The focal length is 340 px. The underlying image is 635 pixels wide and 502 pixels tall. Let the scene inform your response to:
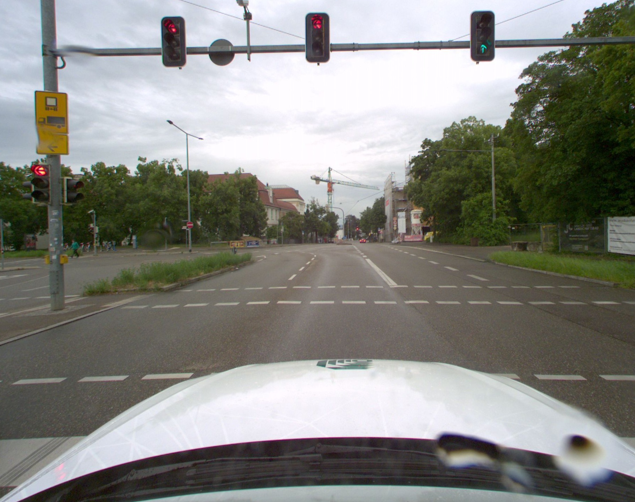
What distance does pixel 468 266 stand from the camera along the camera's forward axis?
50.3 ft

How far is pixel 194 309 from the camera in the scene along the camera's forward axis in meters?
7.42

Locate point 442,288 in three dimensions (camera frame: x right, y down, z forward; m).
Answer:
(3.41, 1.00, 9.07)

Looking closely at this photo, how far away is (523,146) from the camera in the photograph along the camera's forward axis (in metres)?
16.6

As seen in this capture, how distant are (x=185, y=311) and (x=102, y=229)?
166 feet

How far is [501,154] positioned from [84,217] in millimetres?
61501

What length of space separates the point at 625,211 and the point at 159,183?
53.1 meters

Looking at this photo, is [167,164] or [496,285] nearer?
[496,285]

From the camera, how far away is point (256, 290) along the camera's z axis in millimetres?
9569

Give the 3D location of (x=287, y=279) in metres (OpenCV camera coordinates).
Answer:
(-0.96, 0.92, 11.53)

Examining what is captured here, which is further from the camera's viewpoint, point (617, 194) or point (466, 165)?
point (466, 165)

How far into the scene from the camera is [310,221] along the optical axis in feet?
257

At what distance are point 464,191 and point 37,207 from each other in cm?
5791

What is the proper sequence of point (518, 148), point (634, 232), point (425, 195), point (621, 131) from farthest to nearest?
point (425, 195) → point (518, 148) → point (634, 232) → point (621, 131)

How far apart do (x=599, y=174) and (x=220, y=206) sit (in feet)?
146

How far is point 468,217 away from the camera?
34233 mm

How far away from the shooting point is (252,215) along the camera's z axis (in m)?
59.7

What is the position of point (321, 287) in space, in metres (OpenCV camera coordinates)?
(0.15, 1.00, 9.61)

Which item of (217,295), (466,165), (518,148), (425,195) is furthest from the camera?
(425,195)

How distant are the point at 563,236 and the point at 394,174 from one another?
56476 mm

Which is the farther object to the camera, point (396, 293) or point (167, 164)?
point (167, 164)

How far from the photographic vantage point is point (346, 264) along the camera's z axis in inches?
659

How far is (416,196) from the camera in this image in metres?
45.7
